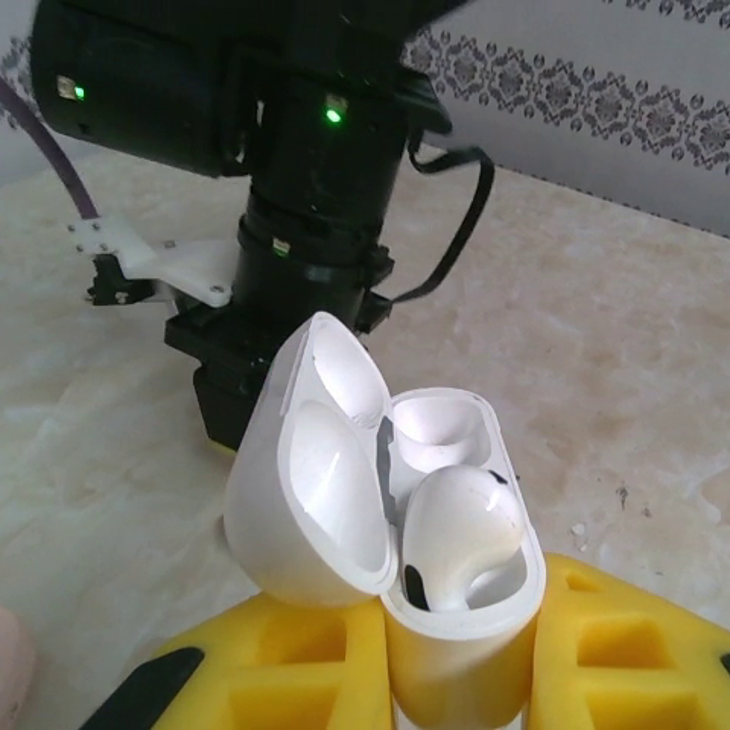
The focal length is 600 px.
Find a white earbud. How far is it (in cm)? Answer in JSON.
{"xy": [464, 516], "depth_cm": 7.1}
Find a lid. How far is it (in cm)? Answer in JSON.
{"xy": [306, 516], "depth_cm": 6.1}
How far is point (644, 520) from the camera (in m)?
0.329
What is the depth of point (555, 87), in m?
0.678
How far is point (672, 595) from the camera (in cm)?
29.7
